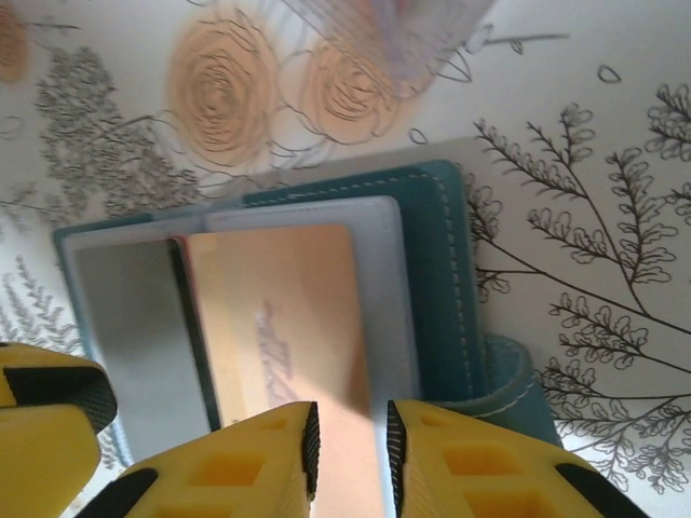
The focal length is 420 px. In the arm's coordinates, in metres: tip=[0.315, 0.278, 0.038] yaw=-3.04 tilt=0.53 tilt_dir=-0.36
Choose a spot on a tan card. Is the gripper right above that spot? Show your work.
Tan card: at (276, 288)
Spot straight below the gripper: (362, 410)
Error right in the picture ≈ -0.023 m
Error up in the picture ≈ 0.027 m
Picture right, in the arm's axes = (cos(yaw), sin(yaw)) = (cos(-3.04), sin(-3.04)) = (-0.995, -0.101)
Picture up, in the arm's axes = (-sin(yaw), cos(yaw)) = (0.101, -0.995)
Move = error right · picture right + error up · picture up = -0.023 · (-0.995, -0.101) + 0.027 · (0.101, -0.995) = (0.026, -0.025) m
New position = tip + move = (0.315, 0.278) + (0.026, -0.025) = (0.341, 0.253) m
Distance to move = √(0.026² + (-0.025)²) = 0.036 m
Lined up (within 0.02 m)? 0.036 ≥ 0.02, so no
